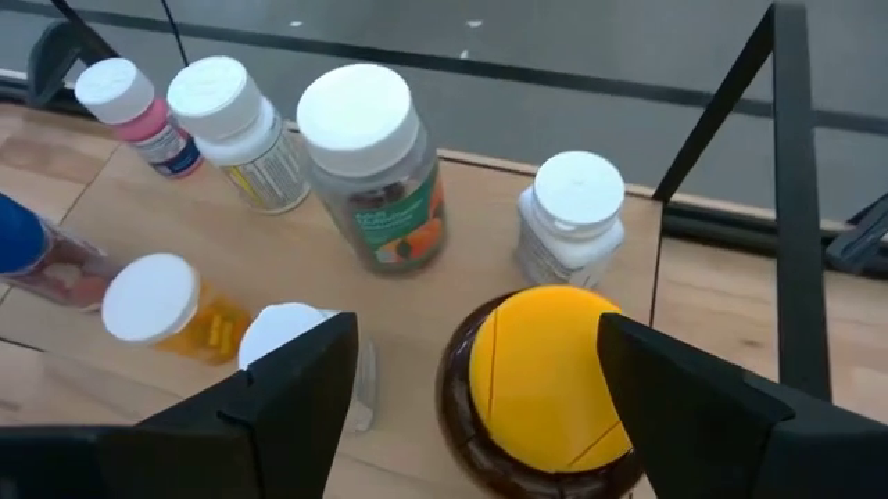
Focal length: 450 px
State whether the fingertips appear to the right or left of the green label in the image.
Answer:
right
If the gripper's fingertips can go 1 cm, is the yellow cap at (541, 397) too far away to reach in a straight line?
Answer:
yes
From the small white bottle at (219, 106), is the gripper toward the right or left edge of the image?
Answer:
right
Depth check: is the yellow cap at (541, 397) closer to or farther from the camera than the green label is? Answer closer or farther.
Answer:
closer
